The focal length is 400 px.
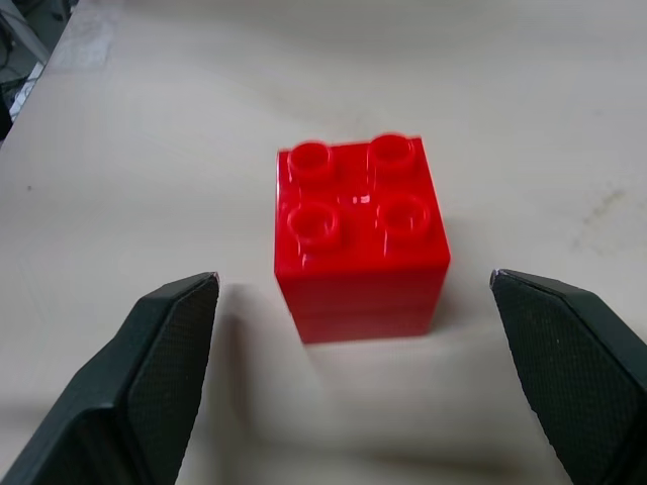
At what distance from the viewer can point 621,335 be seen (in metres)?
0.064

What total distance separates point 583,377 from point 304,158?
6.4 centimetres

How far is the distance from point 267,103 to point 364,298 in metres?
0.093

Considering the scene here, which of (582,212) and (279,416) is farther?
(582,212)

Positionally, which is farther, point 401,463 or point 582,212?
point 582,212

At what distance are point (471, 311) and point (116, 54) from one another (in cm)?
17.6

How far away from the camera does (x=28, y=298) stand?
108 mm

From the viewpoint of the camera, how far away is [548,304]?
0.075 metres

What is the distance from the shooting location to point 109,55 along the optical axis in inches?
6.77

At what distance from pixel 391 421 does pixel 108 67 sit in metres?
0.173

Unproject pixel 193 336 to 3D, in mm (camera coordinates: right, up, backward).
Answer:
(-25, -19, -80)

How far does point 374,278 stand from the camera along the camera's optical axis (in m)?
0.072

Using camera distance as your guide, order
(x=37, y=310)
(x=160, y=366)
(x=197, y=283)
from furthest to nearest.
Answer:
1. (x=37, y=310)
2. (x=197, y=283)
3. (x=160, y=366)

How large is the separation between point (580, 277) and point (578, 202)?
2.5 cm

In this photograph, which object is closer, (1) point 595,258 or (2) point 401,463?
(2) point 401,463

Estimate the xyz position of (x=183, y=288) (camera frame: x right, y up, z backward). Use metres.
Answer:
(-0.027, -0.009, -0.081)

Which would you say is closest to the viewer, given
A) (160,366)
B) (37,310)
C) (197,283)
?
(160,366)

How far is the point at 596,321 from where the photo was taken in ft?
0.220

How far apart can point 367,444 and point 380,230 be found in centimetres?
4.5

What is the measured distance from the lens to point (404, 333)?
92 mm

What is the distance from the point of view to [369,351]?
3.66 inches

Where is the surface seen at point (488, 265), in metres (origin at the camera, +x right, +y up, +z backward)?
(0.043, -0.006, -0.101)

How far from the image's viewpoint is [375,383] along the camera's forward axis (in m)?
0.089
